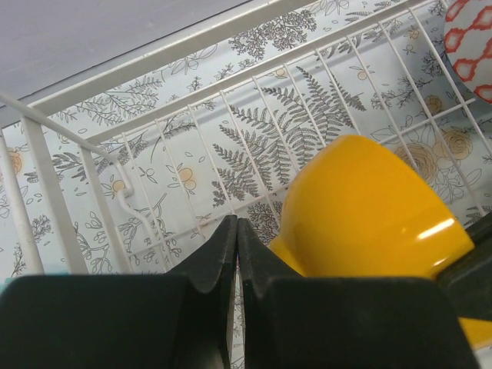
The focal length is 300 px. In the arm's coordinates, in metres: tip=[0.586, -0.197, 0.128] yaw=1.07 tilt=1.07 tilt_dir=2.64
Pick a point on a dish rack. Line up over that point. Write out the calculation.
Dish rack: pixel (303, 63)
Spot straight below the gripper: (238, 233)
Offset right in the image ≈ 0.057 m
Offset up in the image ≈ 0.151 m
Image right, in the arm's axes = (cos(yaw), sin(yaw)) = (cos(1.07), sin(1.07)) = (0.480, 0.877)
Image up, in the arm's axes = (-sin(yaw), cos(yaw)) = (-0.877, 0.480)
Move = offset right * image right + offset up * image up = 0.057 * (0.480, 0.877) + 0.151 * (-0.877, 0.480) = (-0.105, 0.122) m
New position = tip + move = (0.586, -0.197) + (-0.105, 0.122) = (0.481, -0.075) m
Distance to move = sqrt((-0.105)^2 + 0.122^2) = 0.161 m
Lined up before the move (within 0.02 m)? 0.161 >= 0.02, so no
